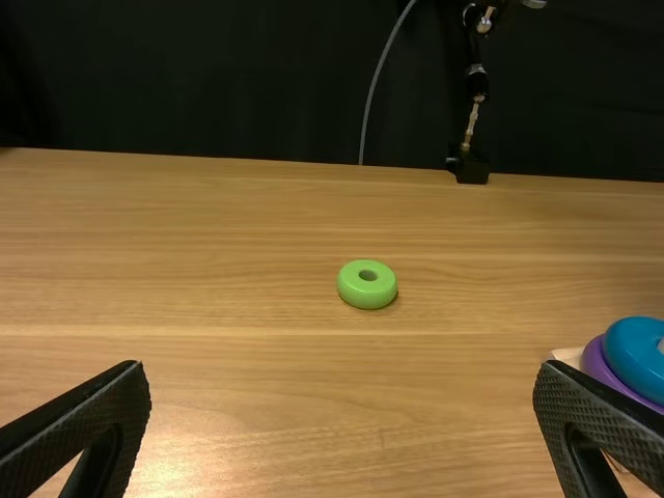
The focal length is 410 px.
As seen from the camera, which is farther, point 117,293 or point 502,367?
point 117,293

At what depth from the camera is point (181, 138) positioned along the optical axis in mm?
645

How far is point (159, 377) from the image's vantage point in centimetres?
26.8

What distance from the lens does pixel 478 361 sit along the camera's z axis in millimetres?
304

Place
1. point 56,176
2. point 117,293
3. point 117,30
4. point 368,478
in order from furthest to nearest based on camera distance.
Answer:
1. point 117,30
2. point 56,176
3. point 117,293
4. point 368,478

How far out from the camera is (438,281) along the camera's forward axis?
386mm

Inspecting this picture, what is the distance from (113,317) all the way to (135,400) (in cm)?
26.9

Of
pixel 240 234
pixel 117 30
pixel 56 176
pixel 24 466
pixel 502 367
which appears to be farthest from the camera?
pixel 117 30

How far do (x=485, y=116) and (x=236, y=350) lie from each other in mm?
574

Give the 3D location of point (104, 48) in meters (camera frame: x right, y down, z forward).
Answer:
(-0.329, -0.283, 0.571)

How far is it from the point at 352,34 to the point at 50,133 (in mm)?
488

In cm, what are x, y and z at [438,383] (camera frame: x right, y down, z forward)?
(7.2, 9.6, 28.4)

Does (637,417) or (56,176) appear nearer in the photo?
(637,417)

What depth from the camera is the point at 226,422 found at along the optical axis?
244 millimetres

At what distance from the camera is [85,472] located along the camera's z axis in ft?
0.210

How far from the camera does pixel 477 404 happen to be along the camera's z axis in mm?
272

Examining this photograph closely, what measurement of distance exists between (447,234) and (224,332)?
0.274 m

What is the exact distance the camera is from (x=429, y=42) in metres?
0.607

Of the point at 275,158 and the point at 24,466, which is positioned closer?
the point at 24,466

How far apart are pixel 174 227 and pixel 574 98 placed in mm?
656

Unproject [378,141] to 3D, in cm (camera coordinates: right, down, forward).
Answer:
(7.1, -17.5, 67.5)

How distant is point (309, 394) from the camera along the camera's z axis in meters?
0.267

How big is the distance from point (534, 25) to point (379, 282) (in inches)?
20.59
